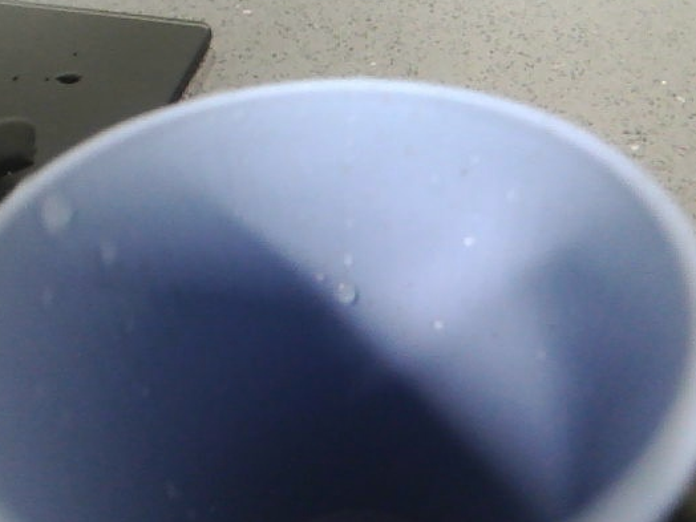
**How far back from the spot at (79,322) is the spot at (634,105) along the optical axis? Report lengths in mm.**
About 192 millimetres

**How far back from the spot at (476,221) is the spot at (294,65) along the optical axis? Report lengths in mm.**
About 183 millimetres

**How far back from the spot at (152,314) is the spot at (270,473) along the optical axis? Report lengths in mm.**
About 34 millimetres

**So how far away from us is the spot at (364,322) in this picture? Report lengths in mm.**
About 119 millimetres

